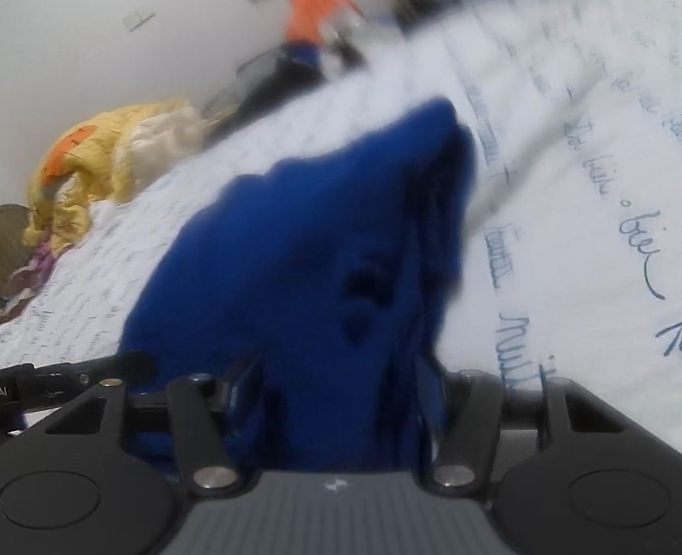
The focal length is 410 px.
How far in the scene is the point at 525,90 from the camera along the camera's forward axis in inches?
11.35

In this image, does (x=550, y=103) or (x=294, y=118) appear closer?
(x=550, y=103)

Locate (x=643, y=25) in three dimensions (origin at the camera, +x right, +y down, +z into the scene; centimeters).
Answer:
(31.9, -25.8, 27.3)

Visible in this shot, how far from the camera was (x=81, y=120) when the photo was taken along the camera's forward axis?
1.879 m

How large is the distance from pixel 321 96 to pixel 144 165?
0.483 metres

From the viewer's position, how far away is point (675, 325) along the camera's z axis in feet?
0.352

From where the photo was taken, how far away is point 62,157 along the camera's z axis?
86.0 centimetres

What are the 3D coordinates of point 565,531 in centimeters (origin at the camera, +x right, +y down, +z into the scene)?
(3.0, 3.5, 4.1)

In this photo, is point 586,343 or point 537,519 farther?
point 586,343

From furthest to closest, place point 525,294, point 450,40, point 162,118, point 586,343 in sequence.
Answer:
point 162,118 → point 450,40 → point 525,294 → point 586,343

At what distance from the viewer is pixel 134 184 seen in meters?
0.885

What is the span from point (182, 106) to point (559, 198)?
43.34 inches

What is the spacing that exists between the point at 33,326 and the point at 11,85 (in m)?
2.141

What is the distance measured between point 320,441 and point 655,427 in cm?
11.4

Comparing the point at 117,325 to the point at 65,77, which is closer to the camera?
the point at 117,325

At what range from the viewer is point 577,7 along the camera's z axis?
0.393 meters

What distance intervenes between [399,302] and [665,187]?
0.146m

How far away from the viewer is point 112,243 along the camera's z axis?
63.5 cm

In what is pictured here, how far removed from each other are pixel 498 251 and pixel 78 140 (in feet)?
3.681

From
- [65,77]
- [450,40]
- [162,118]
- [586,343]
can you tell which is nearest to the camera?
[586,343]

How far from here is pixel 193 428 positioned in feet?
0.234

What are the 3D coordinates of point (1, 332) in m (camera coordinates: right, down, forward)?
(-0.674, 0.118, 0.596)

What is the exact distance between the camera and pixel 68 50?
1652 millimetres
